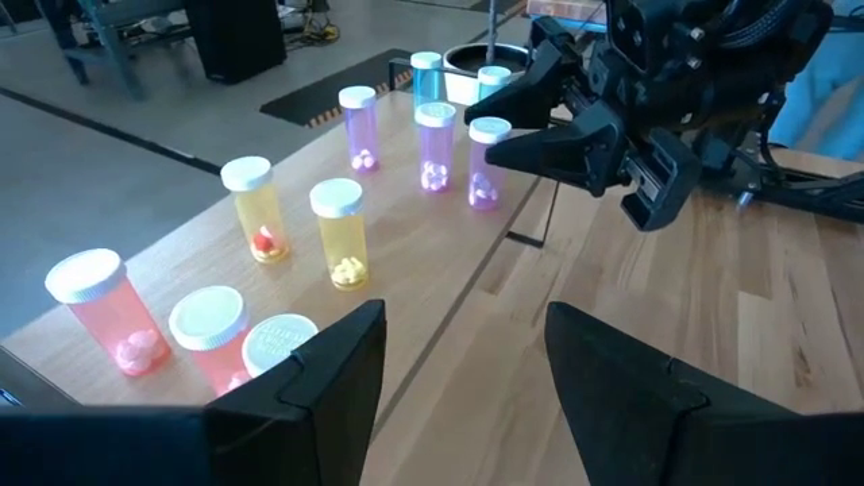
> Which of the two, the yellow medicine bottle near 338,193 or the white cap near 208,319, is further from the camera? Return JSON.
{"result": "yellow medicine bottle"}
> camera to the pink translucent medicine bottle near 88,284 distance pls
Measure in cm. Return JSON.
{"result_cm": 17.3}
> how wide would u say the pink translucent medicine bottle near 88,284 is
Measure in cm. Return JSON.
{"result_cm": 2.5}
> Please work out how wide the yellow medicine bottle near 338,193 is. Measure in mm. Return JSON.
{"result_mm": 22}
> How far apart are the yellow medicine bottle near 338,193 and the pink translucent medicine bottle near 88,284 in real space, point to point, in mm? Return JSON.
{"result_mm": 110}
